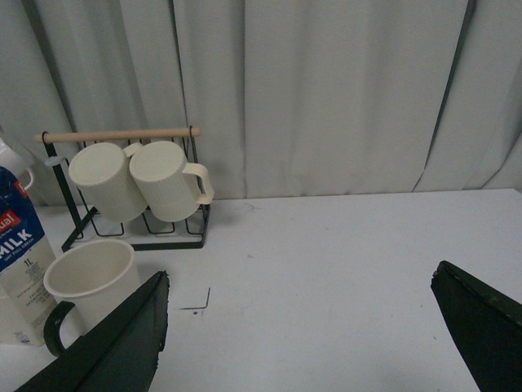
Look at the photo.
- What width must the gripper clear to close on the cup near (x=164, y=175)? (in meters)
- 0.086 m
